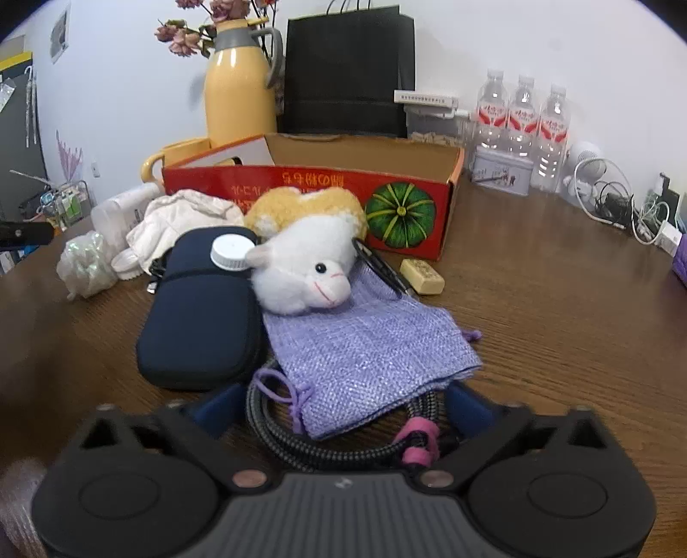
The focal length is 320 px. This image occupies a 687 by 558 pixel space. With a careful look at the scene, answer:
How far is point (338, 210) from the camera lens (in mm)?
219

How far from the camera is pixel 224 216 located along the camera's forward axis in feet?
0.955

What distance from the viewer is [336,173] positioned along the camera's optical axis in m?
0.249

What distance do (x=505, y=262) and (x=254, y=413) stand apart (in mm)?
259

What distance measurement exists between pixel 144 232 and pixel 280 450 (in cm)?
24.3

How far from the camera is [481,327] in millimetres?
202

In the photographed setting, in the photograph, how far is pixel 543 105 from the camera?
0.433 m

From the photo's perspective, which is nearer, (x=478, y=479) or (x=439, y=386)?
(x=478, y=479)

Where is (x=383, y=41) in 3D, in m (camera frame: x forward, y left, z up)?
(0.418, -0.071, 0.480)

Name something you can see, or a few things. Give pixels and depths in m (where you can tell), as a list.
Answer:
- navy case (202,318): 0.165 m
- tin (503,172): 0.459 m
- white cap (232,253): 0.192 m
- coiled braided cable (301,442)
- open red cardboard box (326,177): 0.255 m
- plush sheep (305,262): 0.185 m

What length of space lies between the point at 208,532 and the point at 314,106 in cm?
68.8

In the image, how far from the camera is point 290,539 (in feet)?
0.130

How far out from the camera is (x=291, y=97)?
0.563 meters

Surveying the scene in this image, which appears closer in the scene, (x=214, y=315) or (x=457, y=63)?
(x=214, y=315)

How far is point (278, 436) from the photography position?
0.113m

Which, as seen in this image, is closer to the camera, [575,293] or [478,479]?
[478,479]

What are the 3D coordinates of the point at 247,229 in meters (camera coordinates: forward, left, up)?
(0.238, 0.076, 0.063)

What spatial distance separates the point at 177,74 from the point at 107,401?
1090 millimetres
